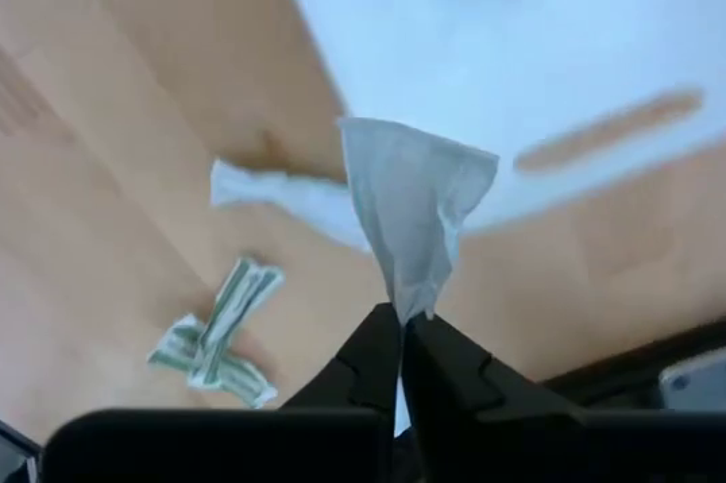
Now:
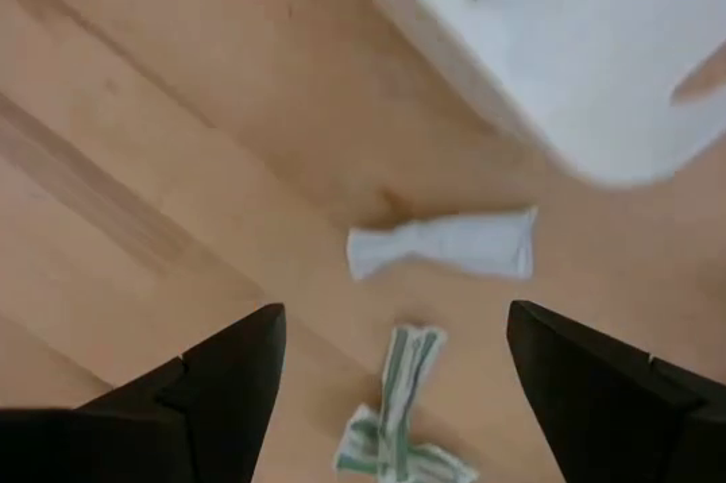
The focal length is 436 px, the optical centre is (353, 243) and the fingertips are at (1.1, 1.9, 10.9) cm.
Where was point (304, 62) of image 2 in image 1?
out of view
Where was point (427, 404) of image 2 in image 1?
[252, 328]
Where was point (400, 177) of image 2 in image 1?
[283, 126]
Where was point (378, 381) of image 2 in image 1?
[212, 298]
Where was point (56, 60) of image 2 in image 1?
out of view
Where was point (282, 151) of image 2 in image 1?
[171, 63]
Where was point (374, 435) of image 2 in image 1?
[195, 341]
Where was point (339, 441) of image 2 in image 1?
[160, 338]
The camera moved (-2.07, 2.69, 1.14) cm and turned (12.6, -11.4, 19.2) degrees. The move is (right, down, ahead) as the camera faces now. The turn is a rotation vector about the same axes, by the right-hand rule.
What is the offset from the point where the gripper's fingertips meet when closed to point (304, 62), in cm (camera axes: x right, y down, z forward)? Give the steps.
Same point in image 1: out of view, so can't triangulate
Depth ≈ 17.5 cm
Right of the camera = (x - centre x) × depth / focal length = (304 - 353) × 17.5 / 436 = -2.0 cm
Down from the camera = (y - centre y) × depth / focal length = (62 - 243) × 17.5 / 436 = -7.3 cm
From the fingertips = (right, down, depth) - fingertips = (-2.0, -7.3, 17.5) - (1.1, 1.9, 10.9) = (-3.1, -9.2, 6.6) cm
Between the fingers? no
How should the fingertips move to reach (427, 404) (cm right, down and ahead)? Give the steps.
Same point in image 1: (252, 328)
Lens distortion: small
Corrected for the turn = (252, 328) rotated by (-12.6, 11.4, -19.2) degrees = (387, 446)
Shift in y = 446 - 404 = 42 px
Pixels from centre = 446 - 243 = 203 px
Depth = (focal length × move down - pixels from centre × move ahead) / shift = (436 × 2.69 - 203 × 1.14) / 42 = (1172.84 - 231.42) / 42 = 941.42 / 42 = 22.4 cm
Right of the camera = (x - centre x) × depth / focal length = (427 - 353) × 22.4 / 436 = 3.8 cm
Down from the camera = (y - centre y) × depth / focal length = (404 - 243) × 22.4 / 436 = 8.3 cm
From the fingertips = (right, down, depth) - fingertips = (3.8, 8.3, 22.4) - (1.1, 1.9, 10.9) = (2.7, 6.4, 11.5) cm
Between the fingers? no
